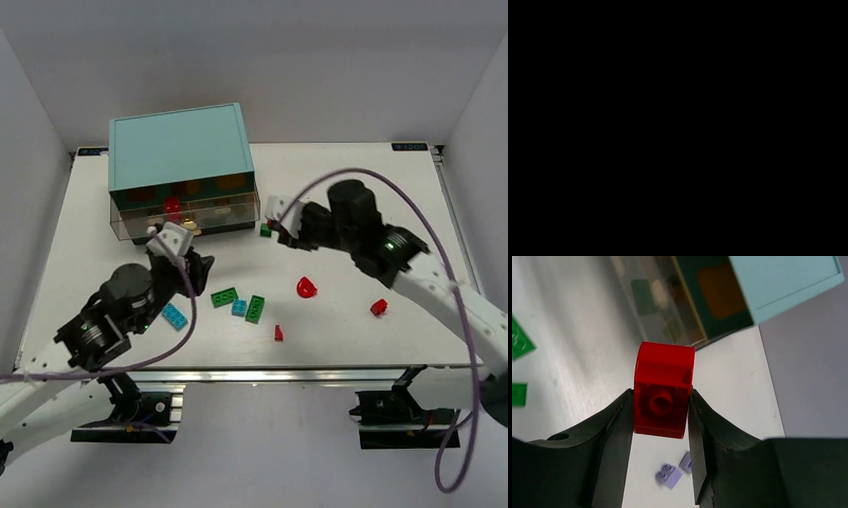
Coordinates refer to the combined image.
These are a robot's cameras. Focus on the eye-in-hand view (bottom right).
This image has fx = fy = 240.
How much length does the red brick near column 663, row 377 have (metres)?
approximately 0.055 m
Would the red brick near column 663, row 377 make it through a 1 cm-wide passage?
no
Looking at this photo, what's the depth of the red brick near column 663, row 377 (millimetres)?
approximately 127 mm
